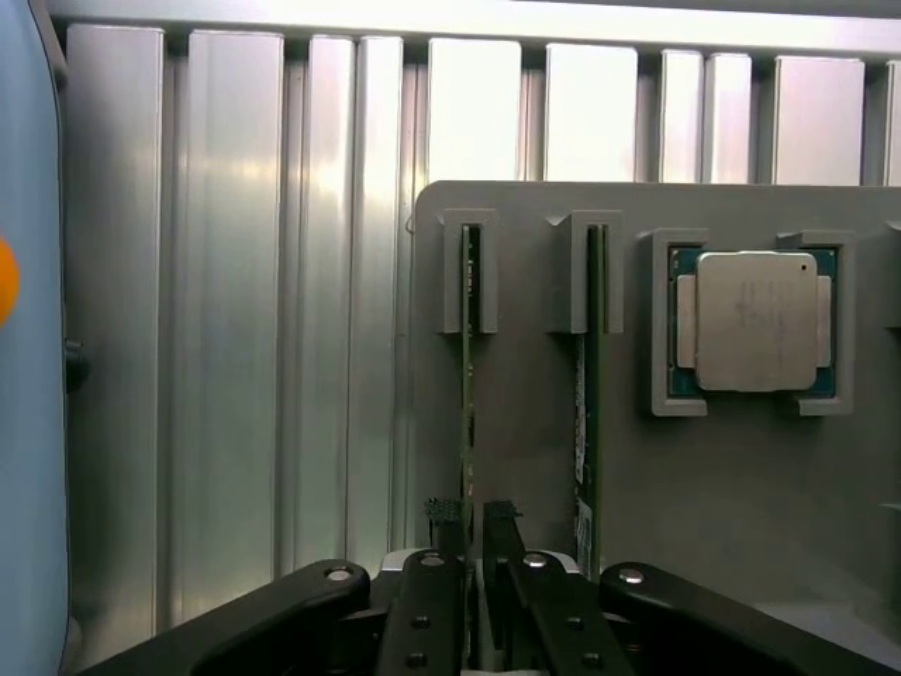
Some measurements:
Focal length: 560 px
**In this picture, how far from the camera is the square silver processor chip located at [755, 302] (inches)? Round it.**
approx. 7 inches

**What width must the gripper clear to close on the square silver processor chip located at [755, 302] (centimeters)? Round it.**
approx. 4 centimeters

